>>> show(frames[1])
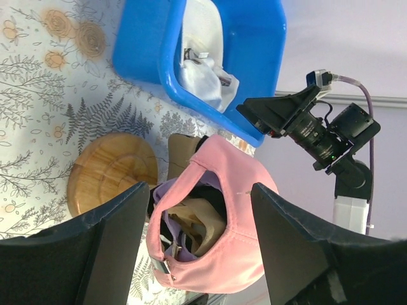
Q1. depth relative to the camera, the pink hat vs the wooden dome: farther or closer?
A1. Closer

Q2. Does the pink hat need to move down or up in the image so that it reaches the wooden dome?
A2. Up

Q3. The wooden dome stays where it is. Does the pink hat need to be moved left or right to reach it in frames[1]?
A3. Left

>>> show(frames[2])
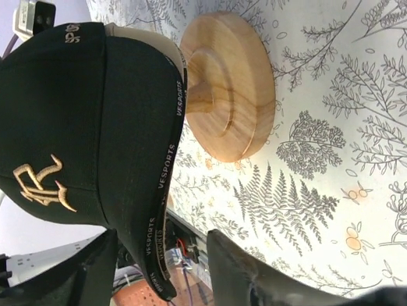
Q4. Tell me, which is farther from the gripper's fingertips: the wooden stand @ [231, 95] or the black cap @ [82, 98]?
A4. The wooden stand

